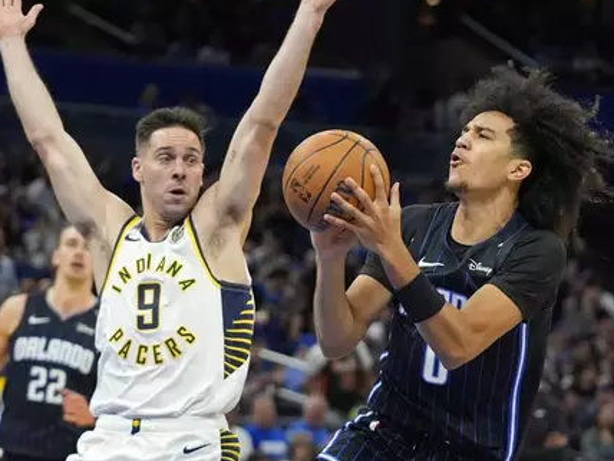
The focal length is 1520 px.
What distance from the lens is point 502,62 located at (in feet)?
76.5

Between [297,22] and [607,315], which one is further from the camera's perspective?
[607,315]

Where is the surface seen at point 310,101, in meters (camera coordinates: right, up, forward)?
(0.05, 1.73, 20.43)

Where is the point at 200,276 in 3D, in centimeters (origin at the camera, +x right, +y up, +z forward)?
(-38, -16, 542)

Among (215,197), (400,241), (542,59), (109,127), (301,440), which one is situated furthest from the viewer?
(542,59)

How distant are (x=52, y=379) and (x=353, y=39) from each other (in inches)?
595

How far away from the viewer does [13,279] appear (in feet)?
45.5

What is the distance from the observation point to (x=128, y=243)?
18.3 feet

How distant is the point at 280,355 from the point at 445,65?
914 centimetres

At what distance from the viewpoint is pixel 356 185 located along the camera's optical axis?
4.73 metres

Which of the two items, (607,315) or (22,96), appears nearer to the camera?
(22,96)

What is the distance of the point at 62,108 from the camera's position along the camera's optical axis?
18554 mm

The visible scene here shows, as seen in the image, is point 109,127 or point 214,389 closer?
point 214,389

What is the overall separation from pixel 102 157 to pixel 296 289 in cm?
380

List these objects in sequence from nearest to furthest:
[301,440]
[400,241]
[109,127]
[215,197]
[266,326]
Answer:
[400,241] → [215,197] → [301,440] → [266,326] → [109,127]

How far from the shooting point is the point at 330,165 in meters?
5.14

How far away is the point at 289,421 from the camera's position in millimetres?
12574

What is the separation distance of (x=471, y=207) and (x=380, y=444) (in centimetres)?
92

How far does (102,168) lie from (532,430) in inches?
331

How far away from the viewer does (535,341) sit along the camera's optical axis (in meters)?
5.34

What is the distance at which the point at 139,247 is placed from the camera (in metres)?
5.52

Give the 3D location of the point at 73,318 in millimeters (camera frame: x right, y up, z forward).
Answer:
(-1232, -463, 8012)

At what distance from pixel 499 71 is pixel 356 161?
0.93m
